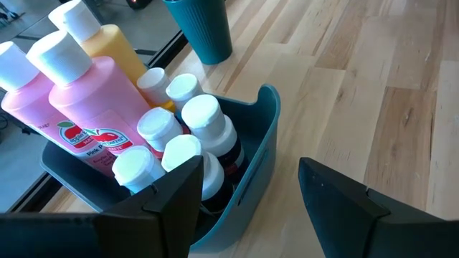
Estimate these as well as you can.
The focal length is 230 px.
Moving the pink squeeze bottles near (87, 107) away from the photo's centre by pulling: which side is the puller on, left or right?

Left

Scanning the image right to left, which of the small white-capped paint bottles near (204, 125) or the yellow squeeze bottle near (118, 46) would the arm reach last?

The yellow squeeze bottle

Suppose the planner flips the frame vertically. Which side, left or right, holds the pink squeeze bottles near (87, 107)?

Left

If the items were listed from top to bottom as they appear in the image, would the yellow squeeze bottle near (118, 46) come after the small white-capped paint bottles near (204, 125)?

No

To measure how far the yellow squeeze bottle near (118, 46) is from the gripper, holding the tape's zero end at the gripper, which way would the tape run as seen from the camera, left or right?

Left

